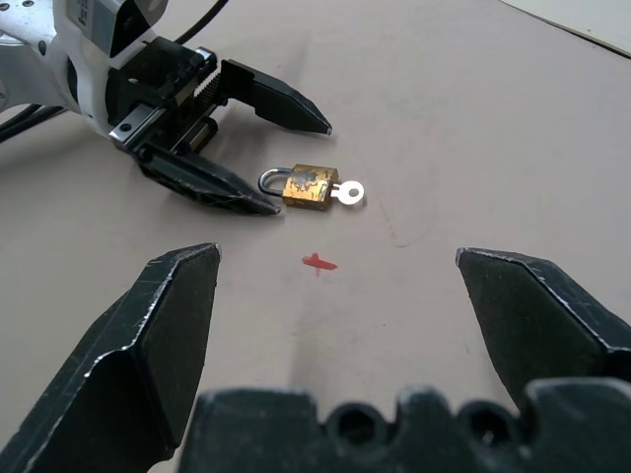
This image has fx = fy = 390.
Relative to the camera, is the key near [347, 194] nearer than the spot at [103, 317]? no
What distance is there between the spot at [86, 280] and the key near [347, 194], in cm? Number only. 13.5
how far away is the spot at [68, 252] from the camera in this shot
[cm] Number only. 20.3
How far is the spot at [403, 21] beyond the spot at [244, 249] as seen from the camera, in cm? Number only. 10.1
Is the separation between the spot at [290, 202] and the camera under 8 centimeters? no
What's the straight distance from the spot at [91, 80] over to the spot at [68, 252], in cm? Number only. 8.9
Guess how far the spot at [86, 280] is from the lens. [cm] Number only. 19.0
